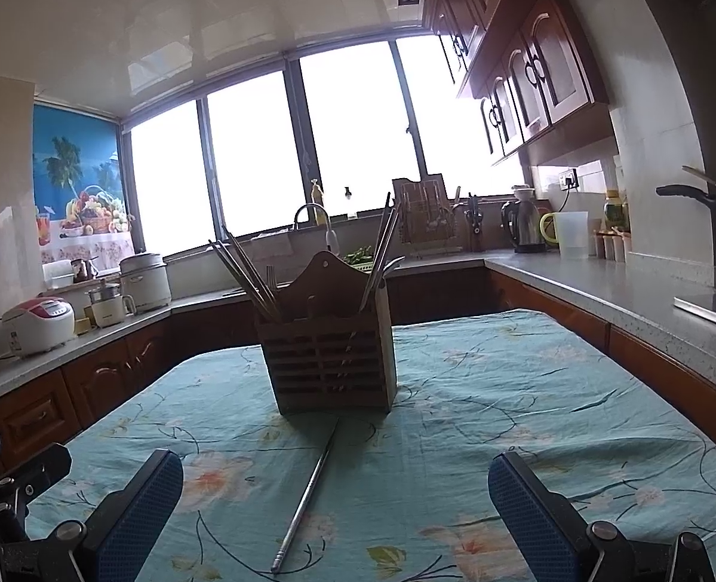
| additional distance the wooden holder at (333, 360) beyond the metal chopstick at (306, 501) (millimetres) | 138 |
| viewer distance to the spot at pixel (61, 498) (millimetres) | 232 |
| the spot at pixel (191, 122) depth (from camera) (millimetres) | 1971 |
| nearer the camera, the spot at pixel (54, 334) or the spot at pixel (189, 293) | spot at pixel (54, 334) |
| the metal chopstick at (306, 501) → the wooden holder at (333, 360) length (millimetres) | 160 |
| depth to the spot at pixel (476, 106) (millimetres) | 1772 |
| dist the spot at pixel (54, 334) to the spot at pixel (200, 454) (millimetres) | 1105 |
